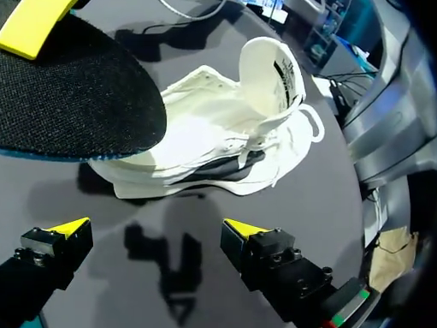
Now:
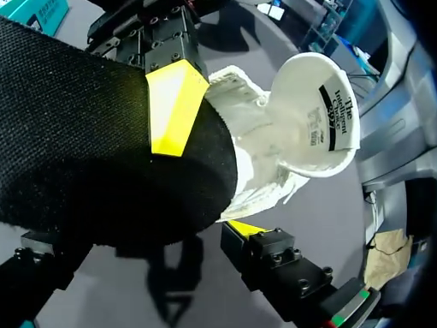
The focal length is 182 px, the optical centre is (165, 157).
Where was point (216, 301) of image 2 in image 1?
[220, 301]
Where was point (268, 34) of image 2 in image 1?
hidden
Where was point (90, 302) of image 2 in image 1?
[98, 303]
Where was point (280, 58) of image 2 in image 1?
hidden
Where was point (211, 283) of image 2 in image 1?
[215, 283]
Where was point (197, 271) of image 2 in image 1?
[201, 271]
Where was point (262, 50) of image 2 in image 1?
hidden
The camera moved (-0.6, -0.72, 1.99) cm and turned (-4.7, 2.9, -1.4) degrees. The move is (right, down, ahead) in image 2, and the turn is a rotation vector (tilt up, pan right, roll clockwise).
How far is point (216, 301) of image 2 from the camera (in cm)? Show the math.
In image 1: (220, 301)
Lens distortion: too large to triangulate
Depth ≈ 15.4 cm
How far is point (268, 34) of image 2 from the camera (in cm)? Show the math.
In image 1: hidden, so can't triangulate
Depth ≈ 31.9 cm
